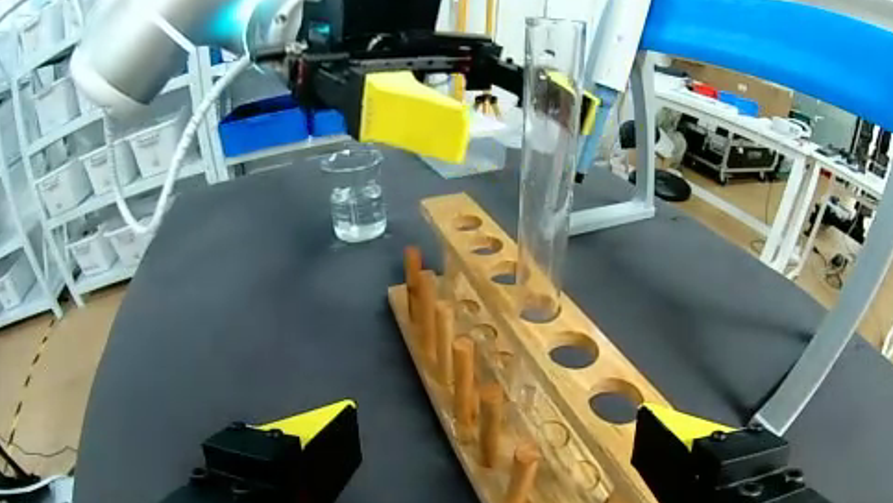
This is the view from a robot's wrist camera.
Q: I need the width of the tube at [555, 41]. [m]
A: Approx. 0.019 meters
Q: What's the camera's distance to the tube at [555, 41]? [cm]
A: Approx. 10.6 centimeters
